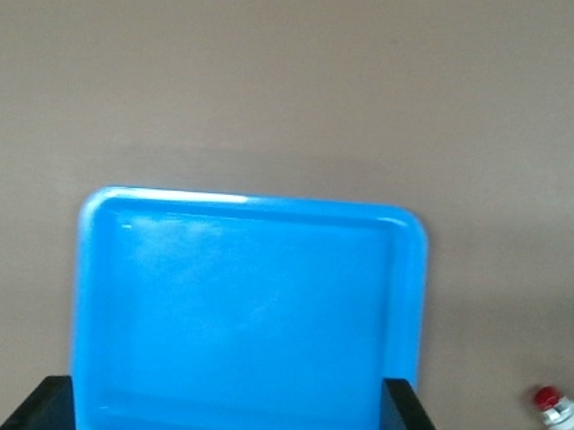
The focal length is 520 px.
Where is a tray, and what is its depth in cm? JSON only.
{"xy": [241, 311], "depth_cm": 52.4}
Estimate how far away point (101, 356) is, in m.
0.540
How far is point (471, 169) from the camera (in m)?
0.495
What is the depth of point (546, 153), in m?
0.487
